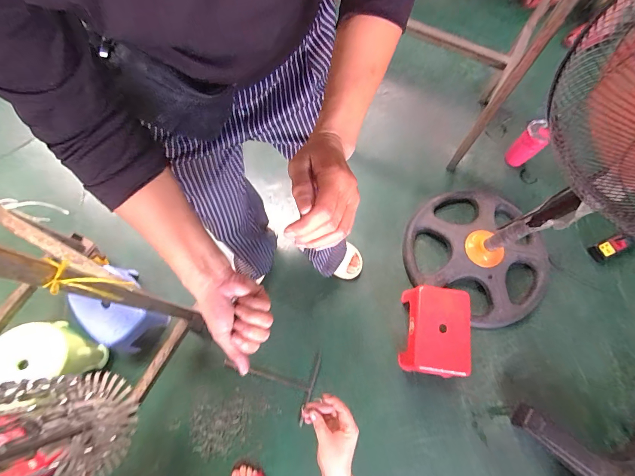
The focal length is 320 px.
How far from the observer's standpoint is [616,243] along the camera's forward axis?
3.724 ft

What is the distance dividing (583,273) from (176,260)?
141.8cm

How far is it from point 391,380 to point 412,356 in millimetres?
157

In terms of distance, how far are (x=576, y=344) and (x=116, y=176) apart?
1.48 m

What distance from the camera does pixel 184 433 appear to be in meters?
0.99

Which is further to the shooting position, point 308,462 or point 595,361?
point 595,361

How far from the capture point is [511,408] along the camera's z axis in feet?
3.25

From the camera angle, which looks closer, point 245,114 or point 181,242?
point 181,242

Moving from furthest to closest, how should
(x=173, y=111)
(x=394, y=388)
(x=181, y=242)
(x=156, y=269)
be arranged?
(x=156, y=269)
(x=394, y=388)
(x=173, y=111)
(x=181, y=242)

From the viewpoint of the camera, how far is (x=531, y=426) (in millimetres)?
961

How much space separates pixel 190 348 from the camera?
1056 mm

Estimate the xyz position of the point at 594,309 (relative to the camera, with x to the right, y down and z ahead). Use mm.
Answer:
(1008, 259, 1148)

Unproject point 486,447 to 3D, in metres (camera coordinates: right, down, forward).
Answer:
(0.514, 0.635, 0.960)

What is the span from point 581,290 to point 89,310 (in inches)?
65.80

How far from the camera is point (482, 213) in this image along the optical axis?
1.17 metres

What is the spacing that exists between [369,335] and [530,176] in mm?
947

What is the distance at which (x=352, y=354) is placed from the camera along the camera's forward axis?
1.07 metres

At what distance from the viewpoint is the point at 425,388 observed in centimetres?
102.0

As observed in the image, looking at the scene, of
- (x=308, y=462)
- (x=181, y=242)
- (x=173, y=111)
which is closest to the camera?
(x=181, y=242)

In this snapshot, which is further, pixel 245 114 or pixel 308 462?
pixel 308 462

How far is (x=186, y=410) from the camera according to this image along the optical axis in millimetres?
980

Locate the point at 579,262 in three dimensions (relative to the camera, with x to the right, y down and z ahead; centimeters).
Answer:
(99.2, 9.2, 119.4)

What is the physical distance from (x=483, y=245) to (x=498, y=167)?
1.483 feet
